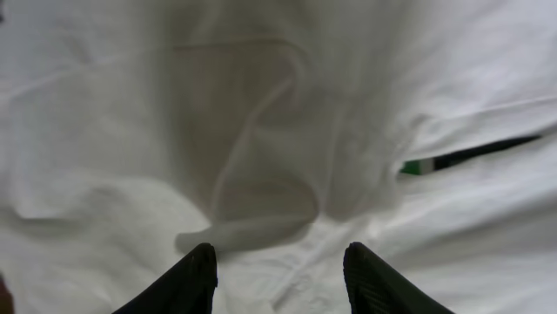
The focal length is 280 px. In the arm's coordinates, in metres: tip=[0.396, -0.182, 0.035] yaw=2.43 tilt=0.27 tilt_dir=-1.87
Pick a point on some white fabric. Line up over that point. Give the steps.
White fabric: pixel (218, 121)
Going straight down, the gripper lands at: (288, 210)
Gap right in the picture ≈ -0.033 m
Gap up in the picture ≈ 0.041 m
Picture right, in the arm's axes = (cos(yaw), sin(yaw)) = (cos(2.43), sin(2.43)) = (-0.757, 0.653)
Picture up, in the arm's axes = (-sin(yaw), cos(yaw)) = (-0.653, -0.757)
Move = gap right × picture right + gap up × picture up = -0.033 × (-0.757, 0.653) + 0.041 × (-0.653, -0.757) = (-0.002, -0.053) m
Target = tip + move = (0.396, -0.182) + (-0.002, -0.053) = (0.394, -0.235) m
Distance to move = √((-0.002)² + (-0.053)²) = 0.053 m
Lined up to begin with (within 0.02 m)? 0.053 ≥ 0.02, so no
